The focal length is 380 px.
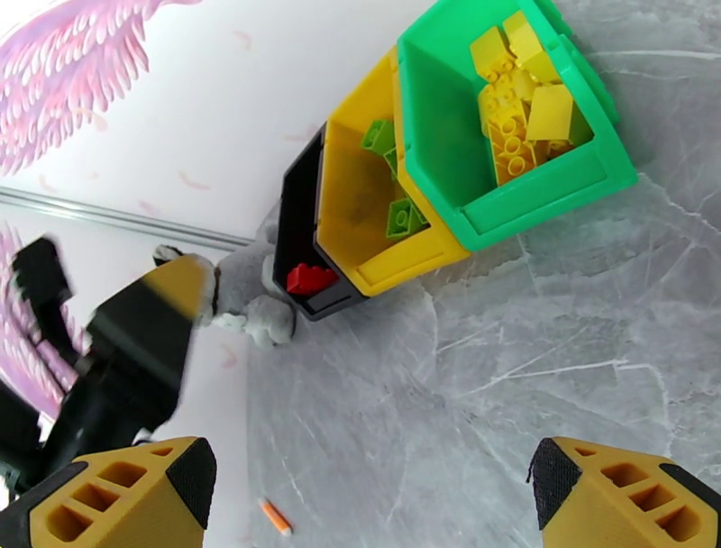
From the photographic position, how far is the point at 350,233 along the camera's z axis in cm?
32.9

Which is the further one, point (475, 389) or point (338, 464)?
point (338, 464)

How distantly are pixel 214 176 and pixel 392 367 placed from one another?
0.526m

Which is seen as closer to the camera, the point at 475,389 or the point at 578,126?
the point at 578,126

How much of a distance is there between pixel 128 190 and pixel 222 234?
0.262 metres

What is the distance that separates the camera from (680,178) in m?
0.142

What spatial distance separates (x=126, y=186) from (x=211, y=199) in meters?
0.196

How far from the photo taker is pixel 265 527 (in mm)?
540

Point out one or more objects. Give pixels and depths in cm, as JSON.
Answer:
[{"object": "green bin", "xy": [550, 195], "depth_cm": 18.1}]

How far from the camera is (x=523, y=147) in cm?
21.8

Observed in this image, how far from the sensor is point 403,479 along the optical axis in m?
0.288

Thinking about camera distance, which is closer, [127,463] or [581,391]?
[127,463]

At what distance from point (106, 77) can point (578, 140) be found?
23.64 inches

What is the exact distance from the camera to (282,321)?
0.531 meters

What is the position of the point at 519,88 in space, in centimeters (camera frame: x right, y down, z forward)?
(10.3, -13.0, 22.6)

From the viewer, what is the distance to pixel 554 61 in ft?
0.451

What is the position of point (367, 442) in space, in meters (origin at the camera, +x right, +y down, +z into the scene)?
(-0.004, 0.161, 0.342)

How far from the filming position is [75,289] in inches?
25.09
